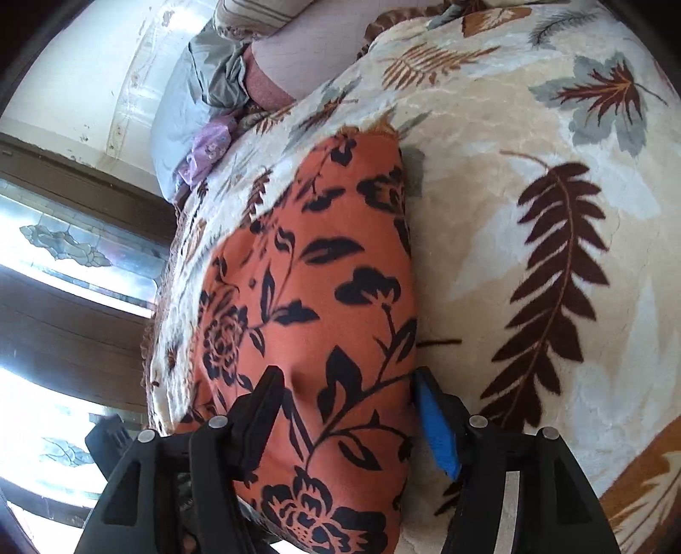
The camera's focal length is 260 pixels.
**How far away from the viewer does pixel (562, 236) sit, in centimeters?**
That's 10.2 centimeters.

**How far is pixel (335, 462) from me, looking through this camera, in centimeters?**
Roughly 9.8 centimeters.

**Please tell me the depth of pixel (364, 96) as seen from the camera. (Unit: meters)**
That's 0.264 meters.

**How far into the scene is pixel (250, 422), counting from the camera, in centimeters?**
Looks like 7.8 centimeters.

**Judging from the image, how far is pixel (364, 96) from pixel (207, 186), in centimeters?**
~52.6 centimeters

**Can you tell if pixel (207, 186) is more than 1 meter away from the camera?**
no

